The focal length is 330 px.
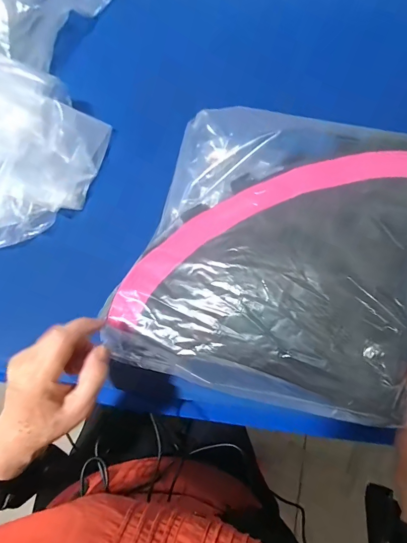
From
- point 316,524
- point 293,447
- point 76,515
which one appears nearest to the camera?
point 76,515

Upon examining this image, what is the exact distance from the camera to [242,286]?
0.360 metres

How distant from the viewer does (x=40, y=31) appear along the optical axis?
2.300 ft

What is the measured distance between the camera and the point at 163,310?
0.383m

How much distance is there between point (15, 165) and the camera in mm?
549

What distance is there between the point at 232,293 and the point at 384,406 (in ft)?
0.703

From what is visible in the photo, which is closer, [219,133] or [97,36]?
[219,133]

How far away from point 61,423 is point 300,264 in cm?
29.2

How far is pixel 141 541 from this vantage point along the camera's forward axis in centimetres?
23.1

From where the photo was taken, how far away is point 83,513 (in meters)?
0.241

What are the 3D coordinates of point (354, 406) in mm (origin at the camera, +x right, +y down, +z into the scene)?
(169, 151, 337)

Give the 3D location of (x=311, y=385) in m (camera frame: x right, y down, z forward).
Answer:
(0.121, 0.127, 0.341)

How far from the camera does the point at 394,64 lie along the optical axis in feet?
2.025

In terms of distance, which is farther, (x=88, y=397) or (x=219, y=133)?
(x=219, y=133)

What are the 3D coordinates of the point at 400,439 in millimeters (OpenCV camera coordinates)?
(233, 199, 350)

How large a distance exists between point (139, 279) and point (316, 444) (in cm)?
93.7

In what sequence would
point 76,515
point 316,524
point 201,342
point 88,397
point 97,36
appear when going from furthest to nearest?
point 316,524, point 97,36, point 201,342, point 88,397, point 76,515

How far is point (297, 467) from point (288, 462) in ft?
0.105

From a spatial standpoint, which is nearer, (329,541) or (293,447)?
(329,541)

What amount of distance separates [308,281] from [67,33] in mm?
725

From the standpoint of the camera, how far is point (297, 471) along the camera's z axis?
0.994 meters

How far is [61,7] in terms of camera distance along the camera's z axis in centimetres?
73.2

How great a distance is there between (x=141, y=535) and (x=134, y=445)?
0.264m
